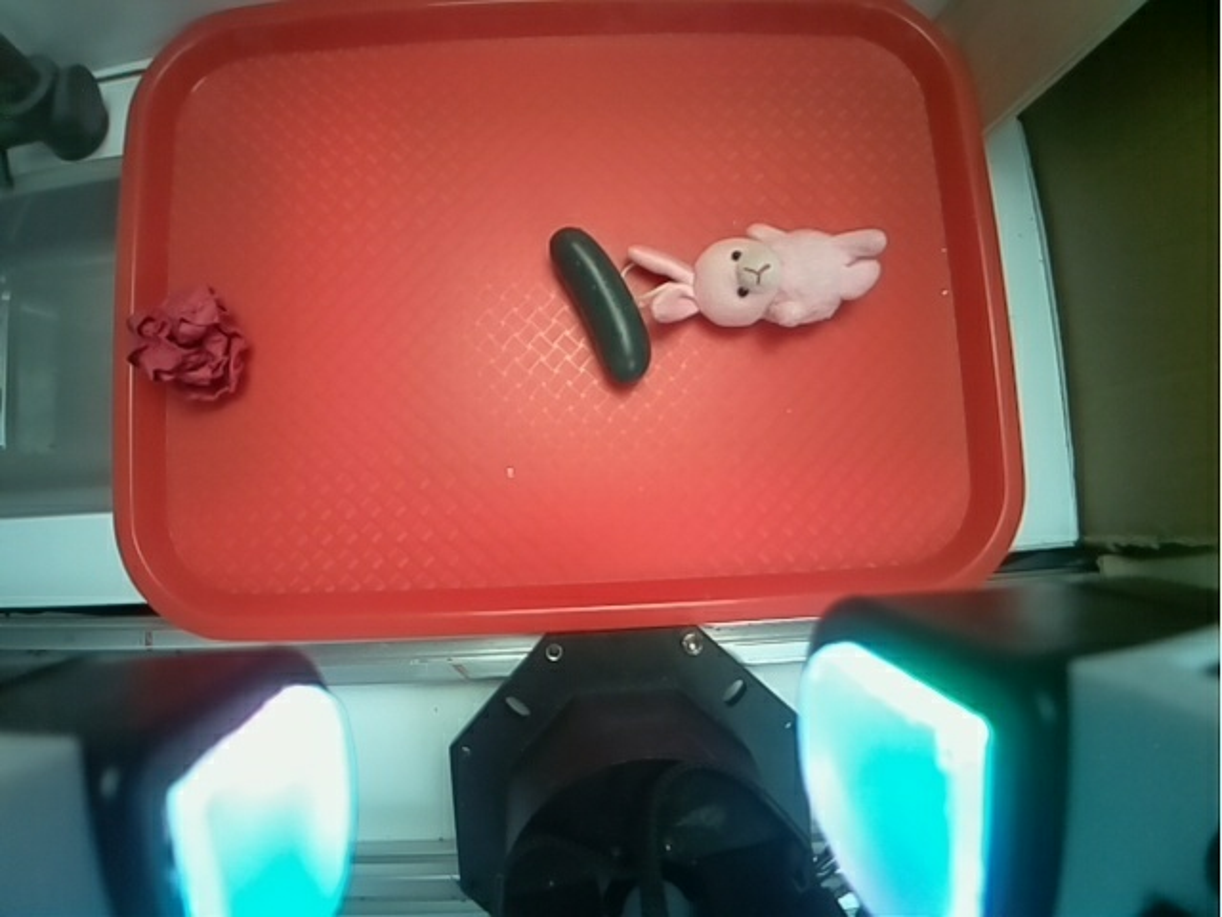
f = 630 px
measured depth of the ball near column 188, row 344: 27.5 centimeters
the ball near column 188, row 344 width estimate: 4.6 centimeters
viewer distance to the bunny near column 766, row 277: 26.2 centimeters
